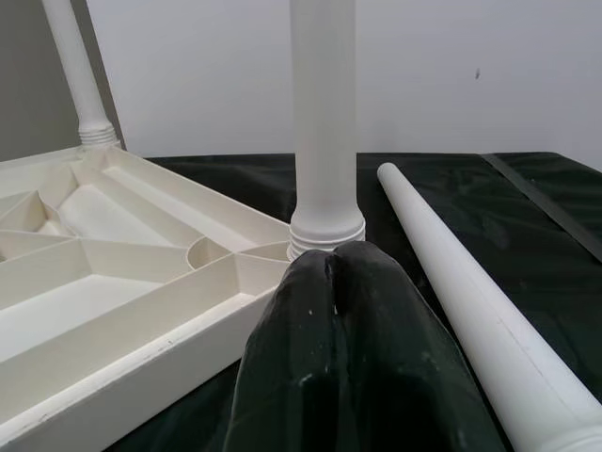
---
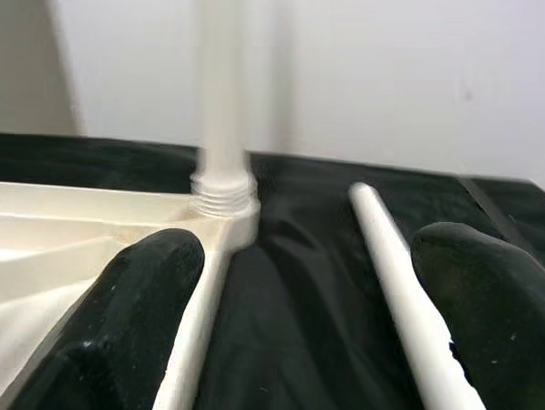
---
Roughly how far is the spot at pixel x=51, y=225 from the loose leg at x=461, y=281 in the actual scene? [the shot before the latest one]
359 mm
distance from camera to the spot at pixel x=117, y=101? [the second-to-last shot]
550 mm
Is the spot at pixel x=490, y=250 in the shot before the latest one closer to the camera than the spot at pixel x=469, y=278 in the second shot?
No
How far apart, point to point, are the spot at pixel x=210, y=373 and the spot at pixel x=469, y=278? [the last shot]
217 mm
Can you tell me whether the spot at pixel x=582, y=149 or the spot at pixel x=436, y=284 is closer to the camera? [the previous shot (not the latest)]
The spot at pixel x=436, y=284
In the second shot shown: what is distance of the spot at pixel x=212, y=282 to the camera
303 mm
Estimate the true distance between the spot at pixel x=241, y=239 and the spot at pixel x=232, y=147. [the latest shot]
94 mm
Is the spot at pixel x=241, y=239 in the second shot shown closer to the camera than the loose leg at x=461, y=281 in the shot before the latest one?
No
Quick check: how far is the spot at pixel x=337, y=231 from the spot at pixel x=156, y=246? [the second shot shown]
352 mm
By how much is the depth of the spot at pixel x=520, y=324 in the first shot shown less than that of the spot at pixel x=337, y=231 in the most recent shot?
235 mm
